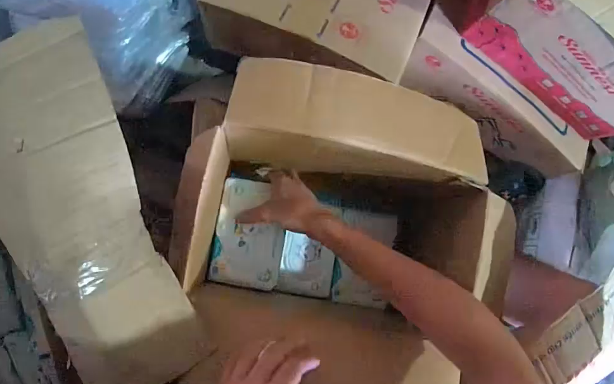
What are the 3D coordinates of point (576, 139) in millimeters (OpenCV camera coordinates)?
(548, -131, 646)

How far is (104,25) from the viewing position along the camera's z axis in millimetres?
516

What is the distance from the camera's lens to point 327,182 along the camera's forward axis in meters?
0.624

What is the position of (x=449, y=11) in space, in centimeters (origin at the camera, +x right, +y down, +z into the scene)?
(26.7, -33.2, 62.1)

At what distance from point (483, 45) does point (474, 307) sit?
1.511ft

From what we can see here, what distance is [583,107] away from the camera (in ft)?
1.843

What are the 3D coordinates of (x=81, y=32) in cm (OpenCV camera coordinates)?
(-19.9, -16.0, 29.9)

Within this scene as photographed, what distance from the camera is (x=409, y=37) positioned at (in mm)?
607

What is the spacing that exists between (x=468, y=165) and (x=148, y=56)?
567 millimetres

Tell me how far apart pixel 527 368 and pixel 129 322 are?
1.237ft

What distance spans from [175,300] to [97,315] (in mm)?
78

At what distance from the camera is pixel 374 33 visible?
59.8 cm

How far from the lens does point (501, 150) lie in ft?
2.492

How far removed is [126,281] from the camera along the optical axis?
1.036 ft

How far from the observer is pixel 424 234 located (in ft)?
1.860

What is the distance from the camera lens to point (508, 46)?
0.557 m
